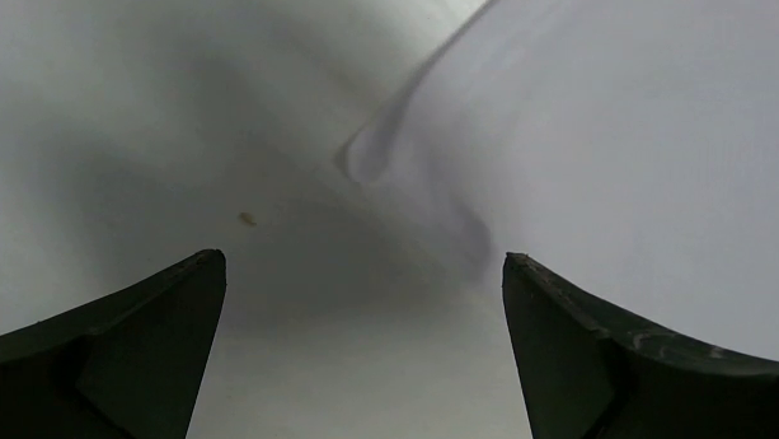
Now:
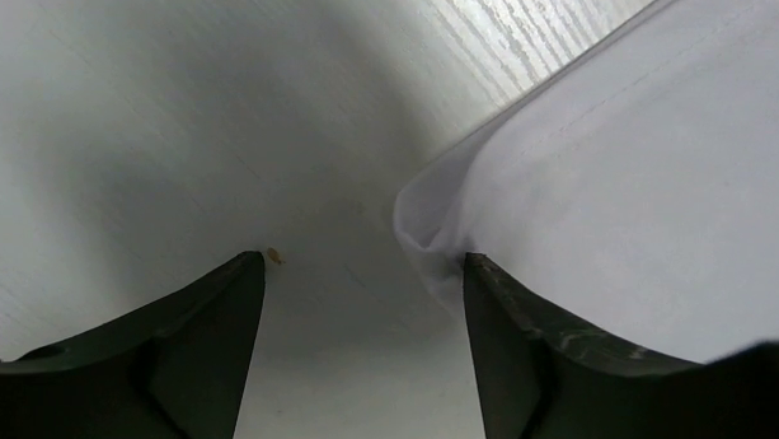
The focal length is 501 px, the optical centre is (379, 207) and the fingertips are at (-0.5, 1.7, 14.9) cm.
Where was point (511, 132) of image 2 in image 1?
[439, 77]
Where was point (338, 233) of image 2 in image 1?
[302, 191]
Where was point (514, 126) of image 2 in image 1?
[440, 71]
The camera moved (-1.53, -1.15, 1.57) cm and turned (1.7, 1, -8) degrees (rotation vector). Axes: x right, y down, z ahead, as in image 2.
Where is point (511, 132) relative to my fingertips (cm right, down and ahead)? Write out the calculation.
In image 1: (439, 77)
Lens distortion: small
Corrected for the turn = (439, 77) rotated by (-1.7, -1, 8) degrees = (446, 102)
Parallax in x = 446 - 511 = -65 px
Pixels from centre = 446 - 379 = 67 px
Depth = (focal length · move right - pixels from centre · move ahead) / parallax = (501 · (-1.53) - 67 · 1.57) / (-65) = (-766.53 - 105.19) / (-65) = -871.72 / (-65) = 13.4 cm
Right of the camera = (x - centre x) · depth / focal length = (511 - 379) · 13.4 / 501 = 3.5 cm
Down from the camera = (y - centre y) · depth / focal length = (132 - 207) · 13.4 / 501 = -2.0 cm
From the fingertips = (right, down, depth) - fingertips = (3.5, -2.0, 13.4) - (-0.5, 1.7, 14.9) = (4.0, -3.7, -1.5) cm
Would closing now pinch that exact spot? no
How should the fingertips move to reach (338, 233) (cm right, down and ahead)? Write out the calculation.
In image 1: (302, 191)
Lens distortion: small
Corrected for the turn = (302, 191) rotated by (-1.7, -1, 8) degrees = (295, 195)
Parallax in x = 295 - 338 = -43 px
Pixels from centre = 295 - 379 = -84 px
Depth = (focal length · move right - pixels from centre · move ahead) / parallax = (501 · (-1.53) - (-84) · 1.57) / (-43) = (-766.53 - (-131.88)) / (-43) = -634.65 / (-43) = 14.8 cm
Right of the camera = (x - centre x) · depth / focal length = (338 - 379) · 14.8 / 501 = -1.2 cm
Down from the camera = (y - centre y) · depth / focal length = (233 - 207) · 14.8 / 501 = 0.8 cm
From the fingertips = (right, down, depth) - fingertips = (-1.2, 0.8, 14.8) - (-0.5, 1.7, 14.9) = (-0.7, -0.9, -0.1) cm
Would closing now pinch that exact spot? maybe
